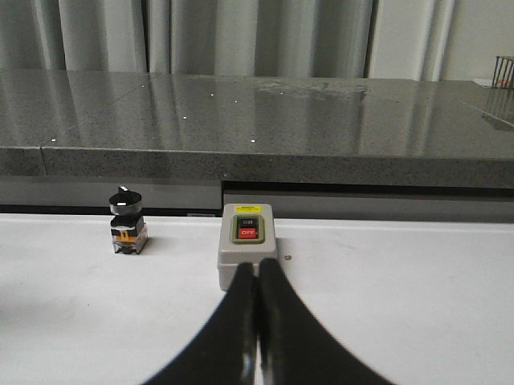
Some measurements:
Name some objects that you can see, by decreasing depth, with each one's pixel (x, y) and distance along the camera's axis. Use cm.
gray curtain: [270, 38]; 110.8 cm
black wire rack: [503, 70]; 98.5 cm
gray emergency stop box: [247, 232]; 40.4 cm

